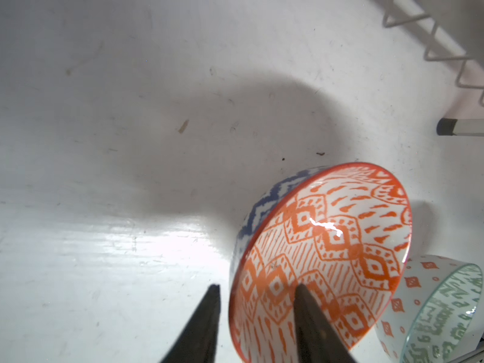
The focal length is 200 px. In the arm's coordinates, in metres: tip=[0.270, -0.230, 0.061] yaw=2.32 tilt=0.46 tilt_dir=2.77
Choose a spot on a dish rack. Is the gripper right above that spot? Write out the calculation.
Dish rack: pixel (468, 19)
Where the gripper would land: (223, 237)
Offset right in the image ≈ 0.058 m
Offset up in the image ≈ 0.102 m
Image right, in the arm's axes = (cos(yaw), sin(yaw)) = (cos(2.32), sin(2.32)) = (-0.681, 0.732)
Image up, in the arm's axes = (-sin(yaw), cos(yaw)) = (-0.732, -0.681)
Move = offset right × image right + offset up × image up = 0.058 × (-0.681, 0.732) + 0.102 × (-0.732, -0.681) = (-0.114, -0.027) m
Target = tip + move = (0.270, -0.230) + (-0.114, -0.027) = (0.156, -0.257) m
Distance to move = √((-0.114)² + (-0.027)²) = 0.117 m
Lined up (within 0.02 m)? 0.117 ≥ 0.02, so no
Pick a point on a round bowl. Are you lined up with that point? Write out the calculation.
Round bowl: pixel (325, 235)
Where the gripper would land: (223, 237)
Offset right in the image ≈ 0.074 m
Offset up in the image ≈ -0.007 m
Image right, in the arm's axes = (cos(yaw), sin(yaw)) = (cos(2.32), sin(2.32)) = (-0.681, 0.732)
Image up, in the arm's axes = (-sin(yaw), cos(yaw)) = (-0.732, -0.681)
Move = offset right × image right + offset up × image up = 0.074 × (-0.681, 0.732) + (-0.007) × (-0.732, -0.681) = (-0.045, 0.059) m
Target = tip + move = (0.270, -0.230) + (-0.045, 0.059) = (0.225, -0.171) m
Distance to move = √((-0.045)² + 0.059²) = 0.074 m
Lined up (within 0.02 m)? 0.074 ≥ 0.02, so no
